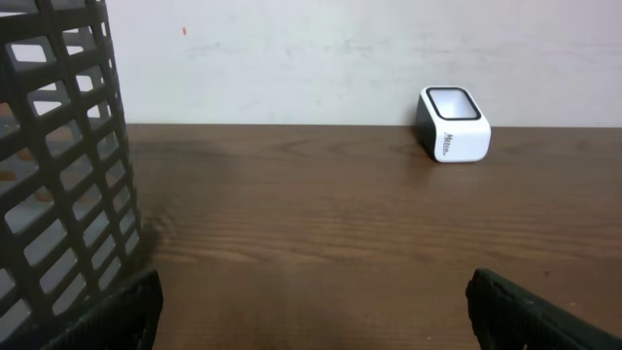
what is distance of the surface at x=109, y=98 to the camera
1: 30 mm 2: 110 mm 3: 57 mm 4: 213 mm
4: 213 mm

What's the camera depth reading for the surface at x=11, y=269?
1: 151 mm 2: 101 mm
1: 151 mm

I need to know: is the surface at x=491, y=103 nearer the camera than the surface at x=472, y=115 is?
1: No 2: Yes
1: No

